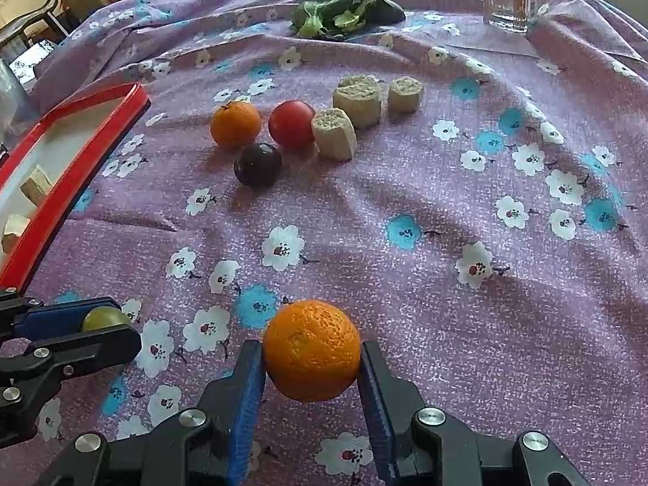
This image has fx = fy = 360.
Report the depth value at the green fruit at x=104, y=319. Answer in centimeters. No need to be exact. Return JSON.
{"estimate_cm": 15}

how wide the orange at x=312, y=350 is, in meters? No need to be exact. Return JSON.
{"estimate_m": 0.03}

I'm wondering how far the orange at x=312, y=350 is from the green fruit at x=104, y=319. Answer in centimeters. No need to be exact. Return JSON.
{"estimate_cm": 11}

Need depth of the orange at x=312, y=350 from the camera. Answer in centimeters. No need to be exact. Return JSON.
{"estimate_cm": 11}

